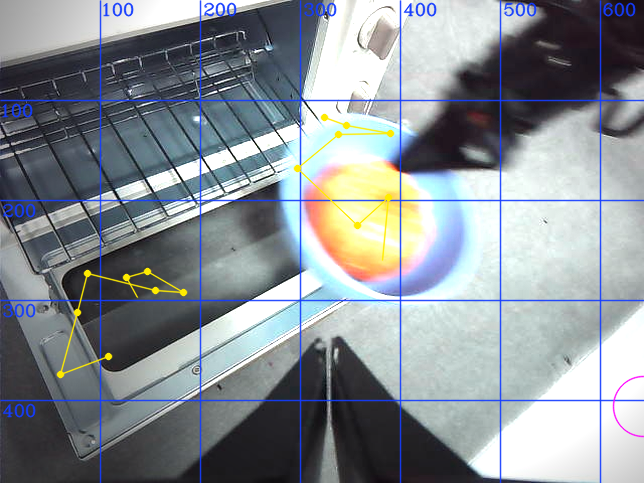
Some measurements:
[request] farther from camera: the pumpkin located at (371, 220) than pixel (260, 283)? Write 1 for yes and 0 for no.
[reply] 0
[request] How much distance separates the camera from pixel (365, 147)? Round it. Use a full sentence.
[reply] In this image, the depth of pixel (365, 147) is roughly 13 in.
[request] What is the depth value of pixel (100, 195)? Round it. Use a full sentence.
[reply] Relative to the camera, pixel (100, 195) sits at a depth of 15 in.
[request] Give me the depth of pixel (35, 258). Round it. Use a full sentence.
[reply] Relative to the camera, pixel (35, 258) sits at a depth of 13 in.
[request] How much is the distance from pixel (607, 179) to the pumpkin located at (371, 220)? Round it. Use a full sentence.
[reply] The segment joining pixel (607, 179) and the pumpkin located at (371, 220) has a length of 17 in.
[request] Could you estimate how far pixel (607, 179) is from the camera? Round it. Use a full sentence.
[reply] Seen from the camera, pixel (607, 179) lies at a depth of 23 in.
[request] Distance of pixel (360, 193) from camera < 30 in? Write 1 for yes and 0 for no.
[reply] 1
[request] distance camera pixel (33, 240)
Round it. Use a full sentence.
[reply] Along the camera's viewing axis, pixel (33, 240) is 13 in out.
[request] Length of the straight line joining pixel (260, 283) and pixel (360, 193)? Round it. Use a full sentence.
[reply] As the crow flies, pixel (260, 283) to pixel (360, 193) is 6 in.
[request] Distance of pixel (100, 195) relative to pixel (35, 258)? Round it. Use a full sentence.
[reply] The 3D distance between pixel (35, 258) and pixel (100, 195) comes to 3 in.
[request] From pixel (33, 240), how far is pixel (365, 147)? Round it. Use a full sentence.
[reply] As the crow flies, pixel (33, 240) to pixel (365, 147) is 10 in.
